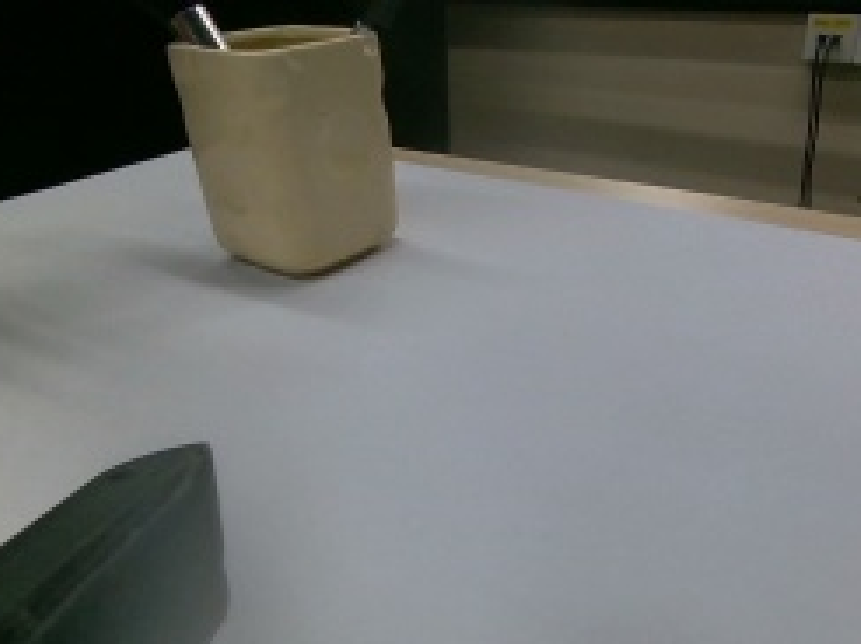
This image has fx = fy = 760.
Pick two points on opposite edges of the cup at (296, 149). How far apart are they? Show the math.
Real size ≈ 9.8 cm
Endpoints: (196, 162), (390, 138)
Size in pixels = sqrt((390 - 196)^2 + (162 - 138)^2) = 195 px
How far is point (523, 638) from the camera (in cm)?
19.3
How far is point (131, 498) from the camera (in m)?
0.074
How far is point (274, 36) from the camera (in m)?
0.404
